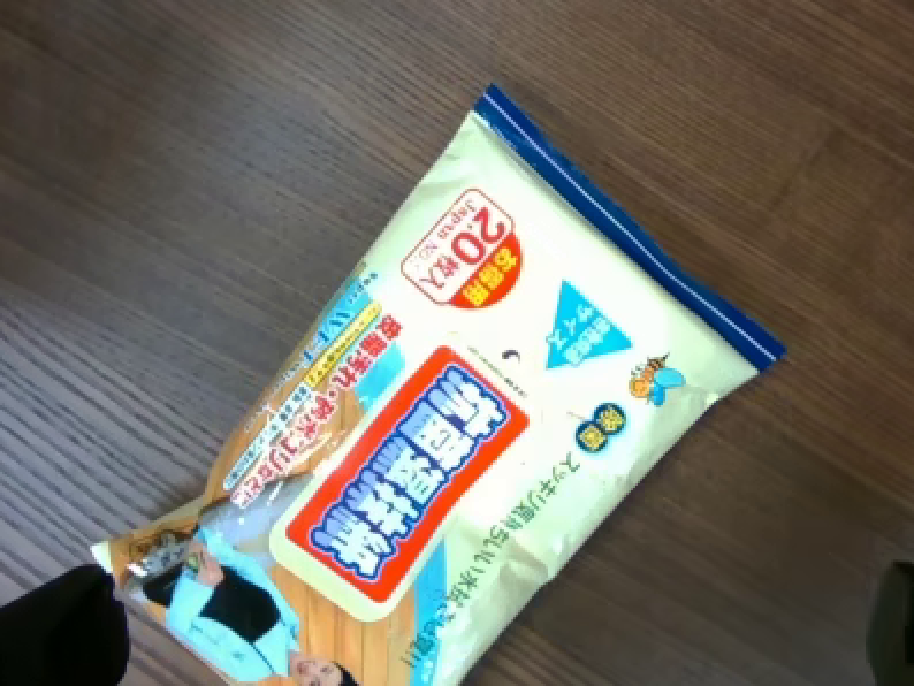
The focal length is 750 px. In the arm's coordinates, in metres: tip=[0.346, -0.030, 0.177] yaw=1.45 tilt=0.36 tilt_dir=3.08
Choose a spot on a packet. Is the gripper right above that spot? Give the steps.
Packet: pixel (514, 355)
Where the gripper would land: (505, 396)
Error right in the image ≈ 0.002 m
Error up in the image ≈ 0.013 m
Image right, in the arm's axes = (cos(yaw), sin(yaw)) = (cos(1.45), sin(1.45)) = (0.121, 0.993)
Image up, in the arm's axes = (-sin(yaw), cos(yaw)) = (-0.993, 0.121)
Move = error right × image right + error up × image up = 0.002 × (0.121, 0.993) + 0.013 × (-0.993, 0.121) = (-0.013, 0.004) m
New position = tip + move = (0.346, -0.030) + (-0.013, 0.004) = (0.333, -0.026) m
Distance to move = √((-0.013)² + 0.004²) = 0.014 m
Lined up (within 0.02 m)? 0.014 < 0.02, so yes
